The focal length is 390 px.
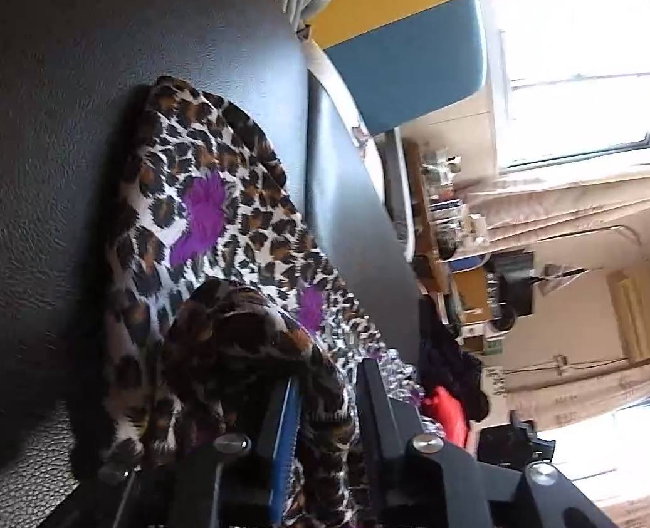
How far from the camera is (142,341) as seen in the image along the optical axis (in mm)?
107

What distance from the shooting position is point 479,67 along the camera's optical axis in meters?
1.00

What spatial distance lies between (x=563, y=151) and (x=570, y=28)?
2.550ft

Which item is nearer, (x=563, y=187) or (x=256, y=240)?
(x=256, y=240)

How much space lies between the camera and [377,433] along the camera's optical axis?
0.269 ft

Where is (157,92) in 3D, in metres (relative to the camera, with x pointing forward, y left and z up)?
(0.140, 0.071, 0.072)

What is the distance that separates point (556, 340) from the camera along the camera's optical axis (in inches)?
114.87

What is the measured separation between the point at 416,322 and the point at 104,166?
72.3 centimetres

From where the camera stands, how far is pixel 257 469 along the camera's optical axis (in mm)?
71

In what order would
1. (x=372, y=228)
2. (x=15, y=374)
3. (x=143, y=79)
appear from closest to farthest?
(x=15, y=374) → (x=143, y=79) → (x=372, y=228)

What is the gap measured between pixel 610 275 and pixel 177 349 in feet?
12.57

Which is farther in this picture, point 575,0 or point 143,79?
point 575,0

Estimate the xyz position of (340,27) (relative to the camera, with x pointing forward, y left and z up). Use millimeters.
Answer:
(811, -37, 577)

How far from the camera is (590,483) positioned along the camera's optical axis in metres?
2.38

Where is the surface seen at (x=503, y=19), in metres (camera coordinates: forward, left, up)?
(1.085, -0.646, 0.890)

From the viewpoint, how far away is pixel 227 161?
0.560ft

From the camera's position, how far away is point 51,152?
0.326 feet

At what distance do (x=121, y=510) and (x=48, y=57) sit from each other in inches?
5.51

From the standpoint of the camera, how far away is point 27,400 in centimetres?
7.8

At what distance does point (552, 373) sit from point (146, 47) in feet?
11.73

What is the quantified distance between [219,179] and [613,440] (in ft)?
12.49

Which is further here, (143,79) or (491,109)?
(491,109)

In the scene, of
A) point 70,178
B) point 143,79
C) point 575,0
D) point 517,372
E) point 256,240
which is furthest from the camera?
point 517,372
